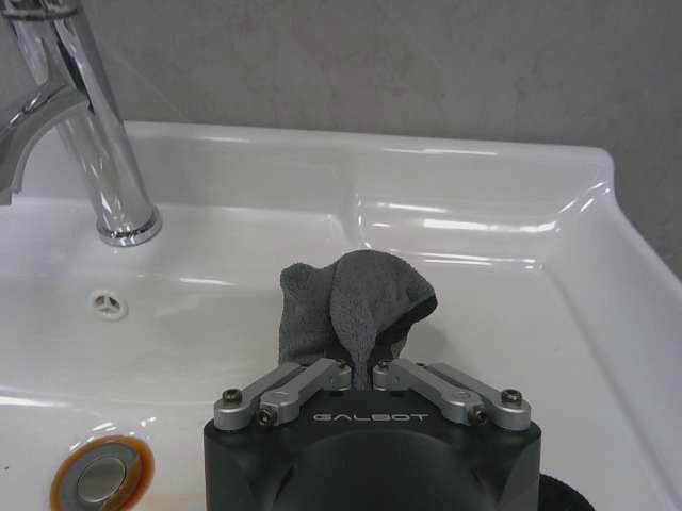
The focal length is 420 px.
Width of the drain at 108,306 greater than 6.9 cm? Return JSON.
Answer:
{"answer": false}
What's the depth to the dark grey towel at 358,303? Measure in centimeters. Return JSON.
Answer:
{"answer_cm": 18.7}
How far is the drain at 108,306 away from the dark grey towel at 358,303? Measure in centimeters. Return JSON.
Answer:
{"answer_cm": 22.8}
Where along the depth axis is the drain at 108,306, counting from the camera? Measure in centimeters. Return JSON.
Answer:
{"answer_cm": 31.9}
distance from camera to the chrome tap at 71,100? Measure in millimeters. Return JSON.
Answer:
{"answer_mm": 251}
